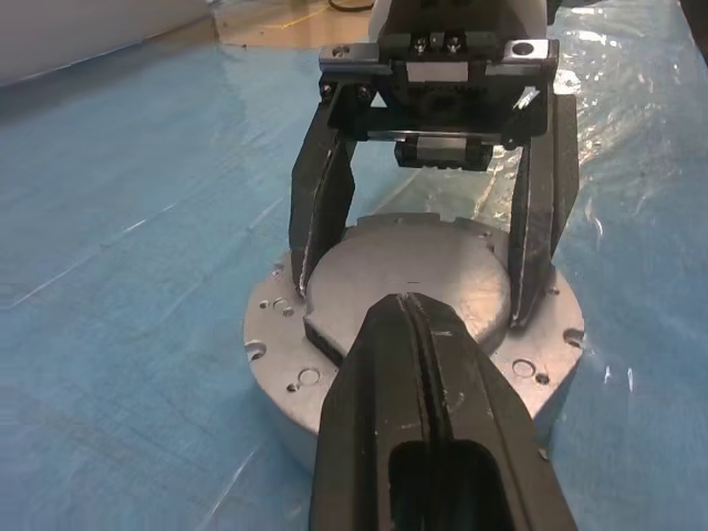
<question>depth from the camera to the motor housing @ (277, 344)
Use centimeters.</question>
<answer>about 11.7 centimetres</answer>
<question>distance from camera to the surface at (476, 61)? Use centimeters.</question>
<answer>about 13.2 centimetres</answer>
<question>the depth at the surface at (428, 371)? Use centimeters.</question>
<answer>about 7.0 centimetres</answer>
